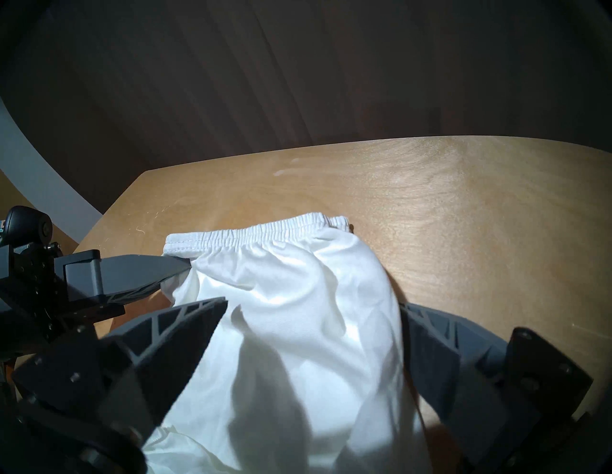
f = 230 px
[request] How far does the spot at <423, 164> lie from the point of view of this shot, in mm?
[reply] 171
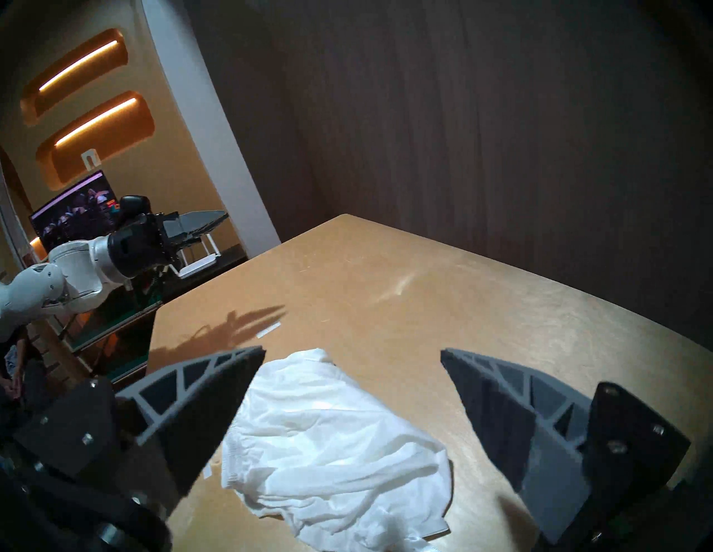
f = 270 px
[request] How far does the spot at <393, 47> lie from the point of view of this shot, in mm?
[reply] 987
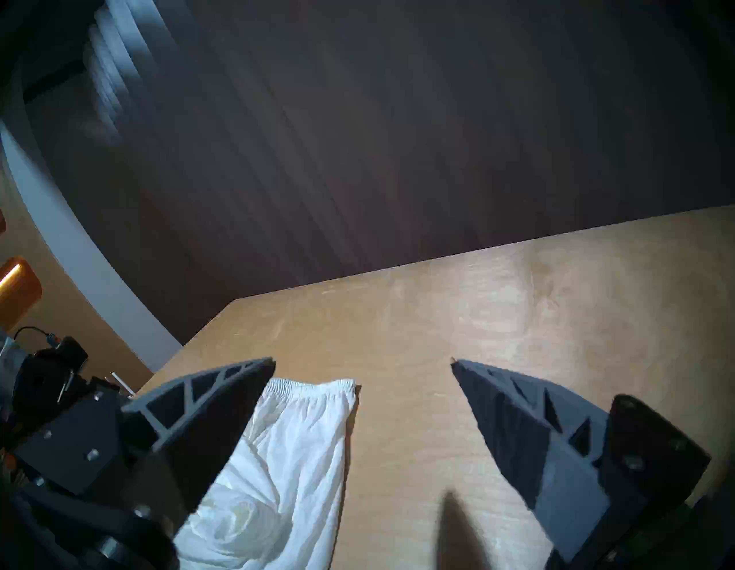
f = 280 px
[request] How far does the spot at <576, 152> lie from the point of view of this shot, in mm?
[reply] 642
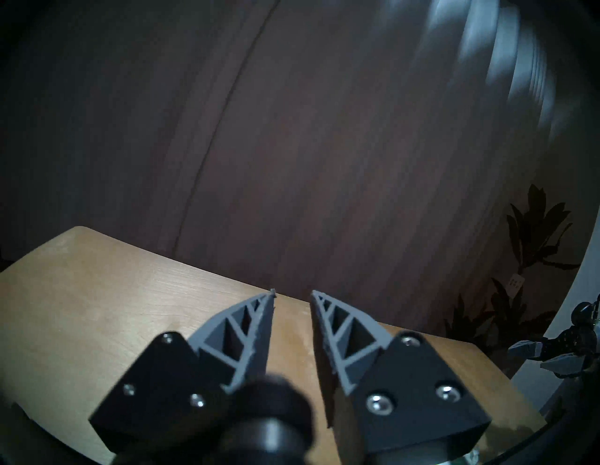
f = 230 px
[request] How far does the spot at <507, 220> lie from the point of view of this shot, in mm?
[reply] 1092
